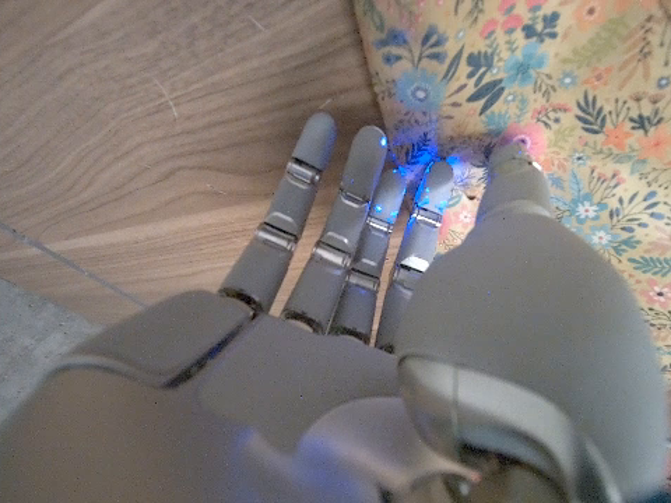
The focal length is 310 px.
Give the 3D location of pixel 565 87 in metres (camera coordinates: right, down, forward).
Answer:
(0.084, -0.055, 0.104)

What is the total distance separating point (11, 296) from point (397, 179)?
0.667m

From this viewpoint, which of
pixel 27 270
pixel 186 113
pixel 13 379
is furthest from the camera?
pixel 13 379

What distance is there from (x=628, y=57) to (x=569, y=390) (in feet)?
0.371

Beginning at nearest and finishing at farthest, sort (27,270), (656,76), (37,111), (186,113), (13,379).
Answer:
(656,76) < (186,113) < (37,111) < (27,270) < (13,379)

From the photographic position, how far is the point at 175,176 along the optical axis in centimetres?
21.8

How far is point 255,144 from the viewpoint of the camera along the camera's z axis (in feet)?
0.574

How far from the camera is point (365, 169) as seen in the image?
0.404 ft

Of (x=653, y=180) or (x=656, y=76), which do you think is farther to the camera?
(x=653, y=180)

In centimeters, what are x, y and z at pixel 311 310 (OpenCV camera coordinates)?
(-0.7, 1.8, 10.3)

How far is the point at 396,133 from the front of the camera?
0.447ft

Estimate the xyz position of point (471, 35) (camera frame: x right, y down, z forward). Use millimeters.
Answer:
(47, -68, 103)

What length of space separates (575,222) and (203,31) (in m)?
0.181

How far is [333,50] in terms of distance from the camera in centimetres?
12.6

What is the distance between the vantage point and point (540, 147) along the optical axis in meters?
0.119

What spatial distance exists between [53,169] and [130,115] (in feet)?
0.364

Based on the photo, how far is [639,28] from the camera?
3.41 inches

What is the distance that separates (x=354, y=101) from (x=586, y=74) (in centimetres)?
8.8

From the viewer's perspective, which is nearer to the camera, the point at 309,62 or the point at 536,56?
the point at 536,56

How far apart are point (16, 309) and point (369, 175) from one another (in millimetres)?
665

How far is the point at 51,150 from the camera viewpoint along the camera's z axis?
234mm

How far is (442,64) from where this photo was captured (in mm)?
113

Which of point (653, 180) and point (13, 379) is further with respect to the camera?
point (13, 379)
